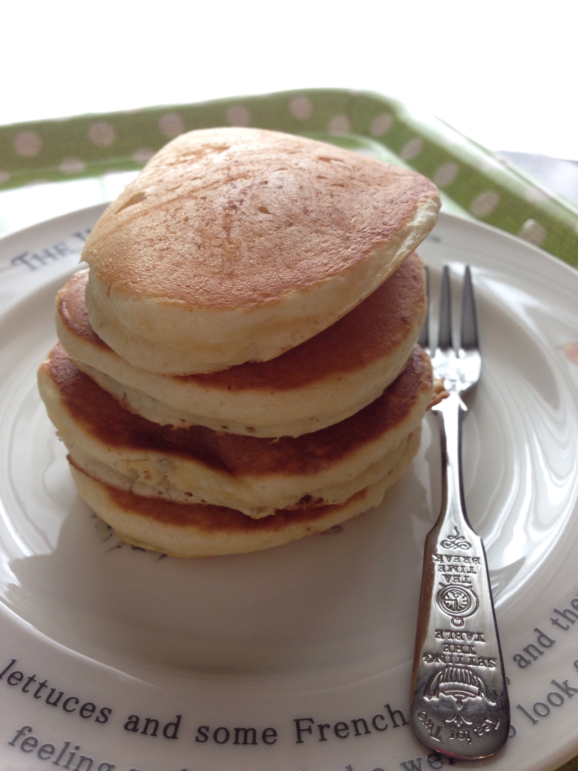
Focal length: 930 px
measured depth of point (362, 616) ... 8.7 inches
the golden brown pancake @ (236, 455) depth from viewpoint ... 9.0 inches
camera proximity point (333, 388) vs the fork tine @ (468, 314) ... point (333, 388)
